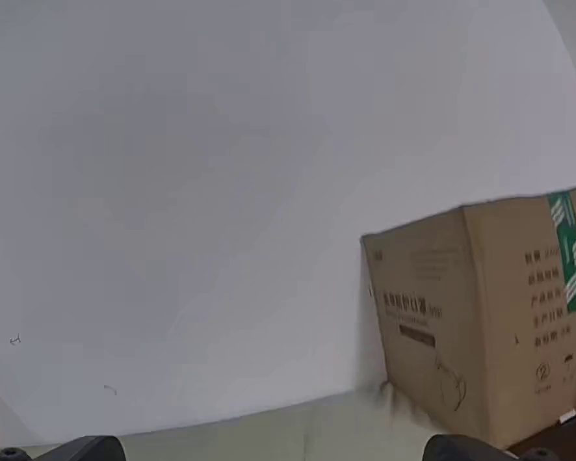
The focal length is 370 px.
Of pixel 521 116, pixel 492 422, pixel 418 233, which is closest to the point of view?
pixel 492 422

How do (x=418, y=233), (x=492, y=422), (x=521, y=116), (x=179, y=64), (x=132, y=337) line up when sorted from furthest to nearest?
(x=521, y=116), (x=179, y=64), (x=132, y=337), (x=418, y=233), (x=492, y=422)

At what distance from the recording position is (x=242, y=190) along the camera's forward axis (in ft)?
3.877

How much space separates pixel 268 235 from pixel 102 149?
64.2 centimetres

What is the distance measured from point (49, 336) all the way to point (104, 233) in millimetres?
409

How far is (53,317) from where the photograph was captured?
105.4 cm

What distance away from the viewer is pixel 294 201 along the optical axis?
1198 millimetres

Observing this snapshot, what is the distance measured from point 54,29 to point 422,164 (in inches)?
60.36

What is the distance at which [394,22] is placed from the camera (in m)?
1.331

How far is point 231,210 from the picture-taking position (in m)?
1.170

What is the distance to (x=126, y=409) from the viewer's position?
3.421 ft

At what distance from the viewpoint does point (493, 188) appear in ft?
4.248

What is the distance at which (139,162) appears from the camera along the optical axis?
1.153m

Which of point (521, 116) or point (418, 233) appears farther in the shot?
point (521, 116)

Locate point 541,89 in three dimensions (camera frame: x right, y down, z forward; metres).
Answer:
(1.172, -0.694, 1.401)

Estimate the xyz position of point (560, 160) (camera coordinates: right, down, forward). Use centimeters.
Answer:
(122.4, -35.6, 136.9)

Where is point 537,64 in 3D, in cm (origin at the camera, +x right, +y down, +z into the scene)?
(118.9, -83.7, 141.9)

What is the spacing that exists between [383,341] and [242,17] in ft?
4.170

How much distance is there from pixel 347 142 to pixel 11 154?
1221 mm

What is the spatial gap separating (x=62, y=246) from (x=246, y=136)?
71.8 centimetres

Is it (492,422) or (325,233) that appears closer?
(492,422)

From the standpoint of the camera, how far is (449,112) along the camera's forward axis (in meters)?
1.309

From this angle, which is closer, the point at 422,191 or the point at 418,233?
the point at 418,233
